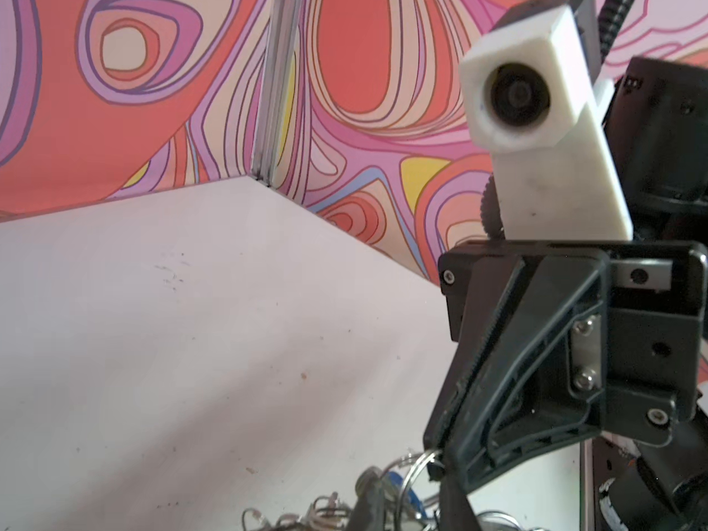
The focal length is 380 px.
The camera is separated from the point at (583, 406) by 12.3 centimetres.
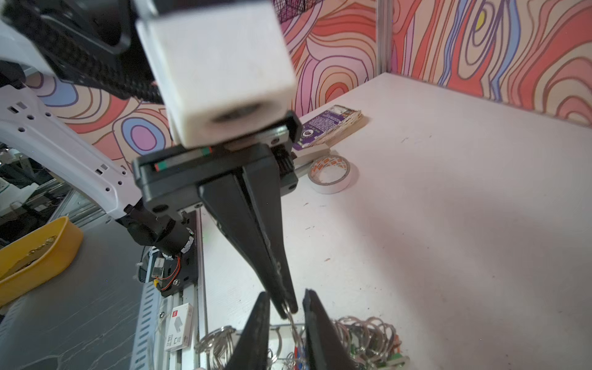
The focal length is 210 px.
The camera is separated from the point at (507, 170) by 34.5 centimetres.
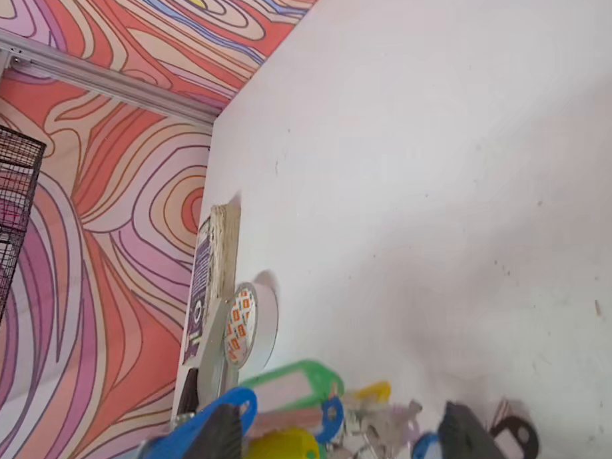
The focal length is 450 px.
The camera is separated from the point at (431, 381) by 30.5 centimetres.
